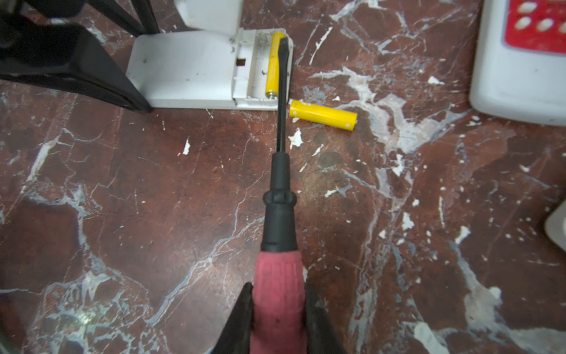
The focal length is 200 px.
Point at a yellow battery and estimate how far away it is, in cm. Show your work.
Position in the image: (272, 84)
Endpoints: (270, 98), (279, 32)
Size in pixels = √((279 - 270)² + (98 - 32)²) = 67 px
Actual size ≈ 4.6 cm
Depth = focal length × actual size / size in pixels = 200 × 4.6 / 67 = 13.7 cm
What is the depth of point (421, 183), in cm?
11.9
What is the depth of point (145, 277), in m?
0.139
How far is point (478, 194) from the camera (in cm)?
11.3
